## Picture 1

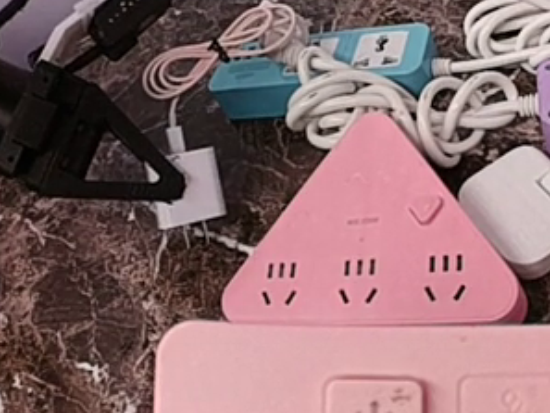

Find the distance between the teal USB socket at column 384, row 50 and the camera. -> 0.390m.
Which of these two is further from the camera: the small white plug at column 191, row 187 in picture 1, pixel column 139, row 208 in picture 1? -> Pixel column 139, row 208 in picture 1.
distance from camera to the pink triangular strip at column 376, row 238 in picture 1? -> 0.300m.
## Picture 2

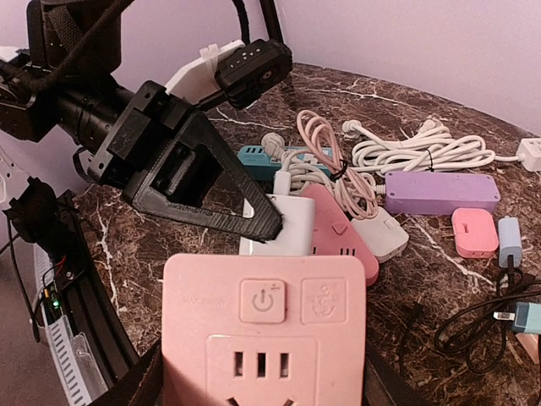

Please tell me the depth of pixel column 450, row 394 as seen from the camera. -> 0.189m.
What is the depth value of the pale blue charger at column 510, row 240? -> 0.233m.
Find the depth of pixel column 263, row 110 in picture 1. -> 0.439m.
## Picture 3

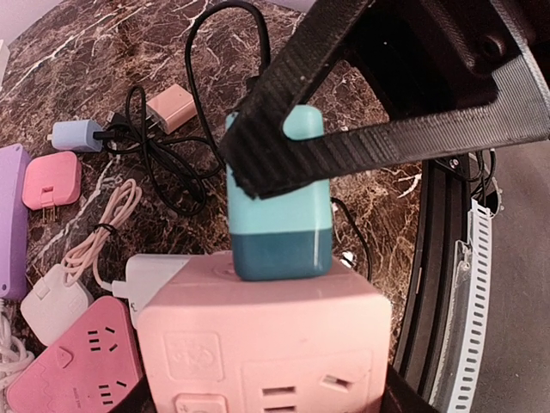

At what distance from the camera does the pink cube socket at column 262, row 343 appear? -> 0.062m.
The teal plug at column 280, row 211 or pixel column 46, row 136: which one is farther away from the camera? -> Pixel column 46, row 136.
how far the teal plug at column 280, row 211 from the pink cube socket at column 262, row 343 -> 0.031m.
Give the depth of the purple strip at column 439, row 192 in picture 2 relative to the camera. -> 0.315m.
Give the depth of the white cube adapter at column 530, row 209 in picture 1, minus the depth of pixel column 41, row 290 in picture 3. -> 0.097m.
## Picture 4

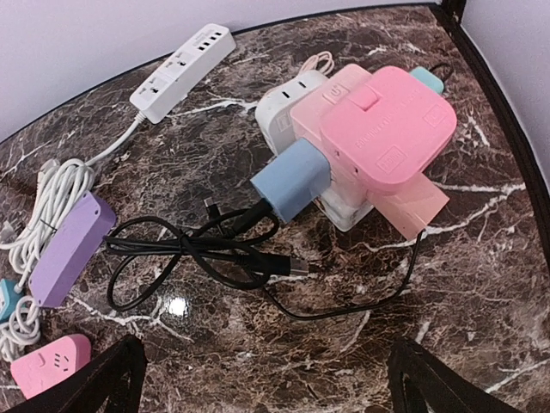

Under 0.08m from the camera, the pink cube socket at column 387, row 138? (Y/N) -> N.
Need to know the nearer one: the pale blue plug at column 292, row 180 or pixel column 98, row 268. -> The pale blue plug at column 292, row 180.
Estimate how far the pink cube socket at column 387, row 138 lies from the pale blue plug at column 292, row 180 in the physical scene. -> 0.061m.
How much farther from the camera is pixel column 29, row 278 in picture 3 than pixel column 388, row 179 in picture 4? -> 0.086m.
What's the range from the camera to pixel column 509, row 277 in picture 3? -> 0.293m.
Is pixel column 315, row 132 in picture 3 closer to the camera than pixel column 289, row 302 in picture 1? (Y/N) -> Y.
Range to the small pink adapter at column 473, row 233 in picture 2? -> 0.279m.
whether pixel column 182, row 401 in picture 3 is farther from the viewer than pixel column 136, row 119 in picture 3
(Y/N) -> N.
